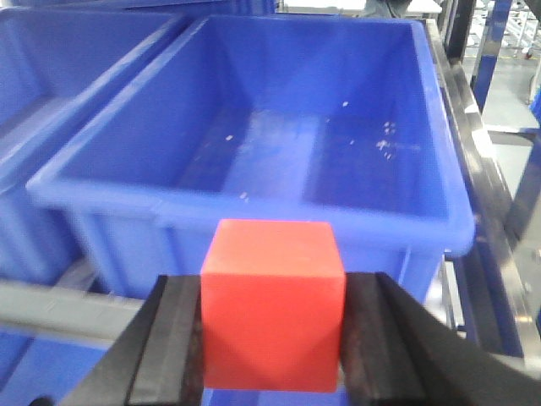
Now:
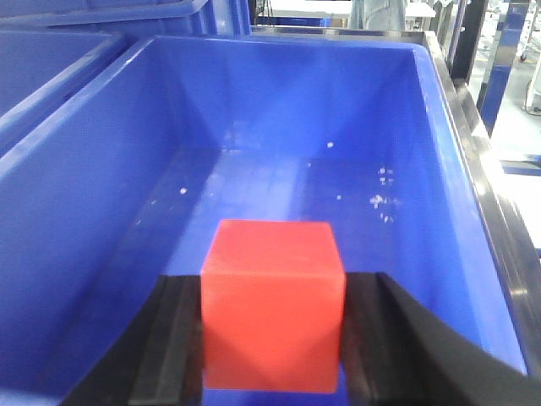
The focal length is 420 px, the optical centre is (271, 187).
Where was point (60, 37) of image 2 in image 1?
[133, 16]
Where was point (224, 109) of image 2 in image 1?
[260, 75]
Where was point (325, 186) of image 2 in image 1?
[341, 135]
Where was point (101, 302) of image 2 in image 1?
hidden
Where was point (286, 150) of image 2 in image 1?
[309, 109]
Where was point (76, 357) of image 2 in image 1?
hidden
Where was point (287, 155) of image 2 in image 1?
[310, 113]
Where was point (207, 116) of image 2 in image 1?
[246, 81]
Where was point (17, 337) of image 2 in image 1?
hidden
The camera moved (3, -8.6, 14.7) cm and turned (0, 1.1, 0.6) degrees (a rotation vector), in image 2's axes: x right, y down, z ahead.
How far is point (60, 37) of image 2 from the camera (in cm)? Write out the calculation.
In image 1: (133, 16)
Lens distortion: small
Without the rotation = (133, 16) rotated by (0, -1.1, -0.6) degrees = (122, 16)
Shift in x = 122 - 60 = 62 px
Pixels from centre = 122 - 271 = -149 px
Depth = (focal length * move right - pixels from centre * move ahead) / shift = (420 * 3 - (-149) * 14.7) / 62 = (1260 - (-2190.3)) / 62 = 3450.3 / 62 = 55.7 cm
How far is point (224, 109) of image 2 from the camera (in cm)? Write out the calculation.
In image 1: (260, 75)
Lens distortion: small
Without the rotation = (260, 75) rotated by (0, -1.1, -0.6) degrees = (251, 75)
Shift in y = 75 - 109 = -34 px
Pixels from centre = 75 - 187 = -112 px
Depth = (focal length * move down - pixels from centre * move ahead) / shift = (420 * (-8.6) - (-112) * 14.7) / (-34) = (-3612 - (-1646.4)) / (-34) = -1965.6 / (-34) = 57.8 cm
